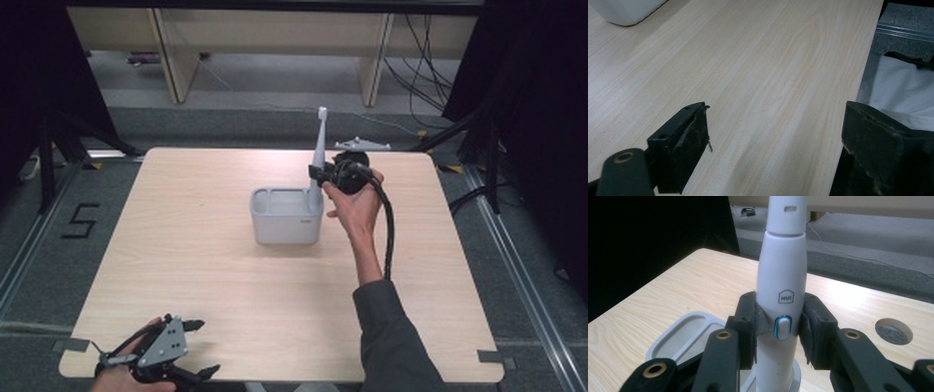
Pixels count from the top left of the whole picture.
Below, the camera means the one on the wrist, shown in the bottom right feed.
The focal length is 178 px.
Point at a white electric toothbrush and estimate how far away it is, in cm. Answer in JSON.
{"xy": [781, 289], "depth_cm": 8.3}
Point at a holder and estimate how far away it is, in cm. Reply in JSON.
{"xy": [675, 336], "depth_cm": 20.1}
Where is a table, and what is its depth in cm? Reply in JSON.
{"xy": [893, 331], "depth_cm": 29.2}
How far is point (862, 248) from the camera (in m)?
1.525
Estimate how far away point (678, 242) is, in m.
1.175
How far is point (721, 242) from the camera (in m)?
1.426
